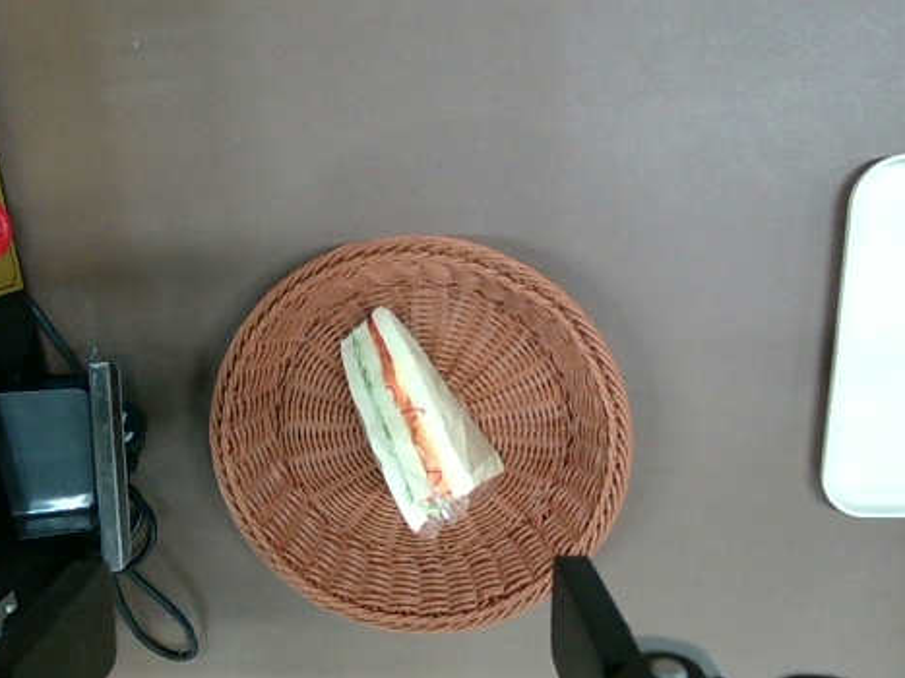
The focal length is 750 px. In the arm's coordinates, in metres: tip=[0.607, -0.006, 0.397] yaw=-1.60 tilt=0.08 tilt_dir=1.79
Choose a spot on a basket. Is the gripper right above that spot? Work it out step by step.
Basket: pixel (293, 463)
Going straight down, the gripper lands at: (454, 292)
Offset right in the image ≈ -0.124 m
Offset up in the image ≈ -0.133 m
Image right, in the arm's axes = (cos(yaw), sin(yaw)) = (cos(-1.60), sin(-1.60)) = (-0.029, -1.000)
Image up, in the arm's axes = (-sin(yaw), cos(yaw)) = (1.000, -0.029)
Move = offset right × image right + offset up × image up = -0.124 × (-0.029, -1.000) + (-0.133) × (1.000, -0.029) = (-0.129, 0.128) m
New position = tip + move = (0.607, -0.006) + (-0.129, 0.128) = (0.478, 0.122) m
Length of the move = √((-0.129)² + 0.128²) = 0.182 m
Lined up (within 0.02 m)? 0.182 ≥ 0.02, so no
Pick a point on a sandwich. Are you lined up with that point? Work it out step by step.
Sandwich: pixel (417, 419)
Going straight down, the gripper lands at: (454, 292)
Offset right in the image ≈ -0.020 m
Offset up in the image ≈ -0.067 m
Image right, in the arm's axes = (cos(yaw), sin(yaw)) = (cos(-1.60), sin(-1.60)) = (-0.029, -1.000)
Image up, in the arm's axes = (-sin(yaw), cos(yaw)) = (1.000, -0.029)
Move = offset right × image right + offset up × image up = -0.020 × (-0.029, -1.000) + (-0.067) × (1.000, -0.029) = (-0.066, 0.022) m
New position = tip + move = (0.607, -0.006) + (-0.066, 0.022) = (0.541, 0.016) m
Length of the move = √((-0.066)² + 0.022²) = 0.070 m
Lined up (within 0.02 m)? 0.070 ≥ 0.02, so no
